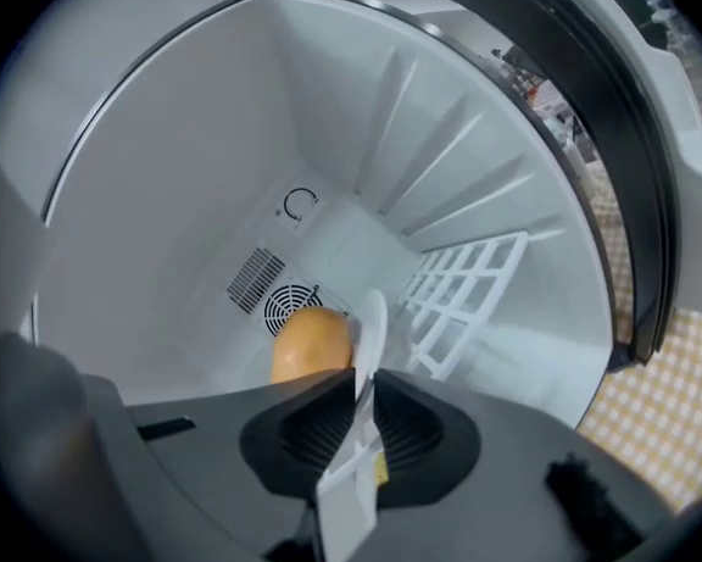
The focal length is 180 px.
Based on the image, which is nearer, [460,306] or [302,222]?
[460,306]

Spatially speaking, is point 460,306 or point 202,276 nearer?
point 460,306

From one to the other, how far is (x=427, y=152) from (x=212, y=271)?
27.0 cm

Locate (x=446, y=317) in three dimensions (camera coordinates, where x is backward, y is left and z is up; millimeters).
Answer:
(-114, -65, -25)

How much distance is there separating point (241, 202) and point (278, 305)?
0.441 feet

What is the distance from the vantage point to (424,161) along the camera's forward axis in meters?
0.111

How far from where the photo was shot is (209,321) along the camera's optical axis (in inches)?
9.17

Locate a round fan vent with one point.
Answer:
(291,307)

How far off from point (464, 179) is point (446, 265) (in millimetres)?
85

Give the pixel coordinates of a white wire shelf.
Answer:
[466,288]

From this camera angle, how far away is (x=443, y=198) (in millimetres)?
130

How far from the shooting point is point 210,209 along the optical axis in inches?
6.00

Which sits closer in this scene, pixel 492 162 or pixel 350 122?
pixel 492 162

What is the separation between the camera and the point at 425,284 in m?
0.177

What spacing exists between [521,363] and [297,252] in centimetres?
32.8

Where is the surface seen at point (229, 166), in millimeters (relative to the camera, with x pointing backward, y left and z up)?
(-138, 113, 104)

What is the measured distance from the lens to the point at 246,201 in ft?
0.635

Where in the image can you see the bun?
(310, 344)

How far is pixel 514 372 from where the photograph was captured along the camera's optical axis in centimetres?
16.9

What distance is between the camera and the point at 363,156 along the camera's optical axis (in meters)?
0.149
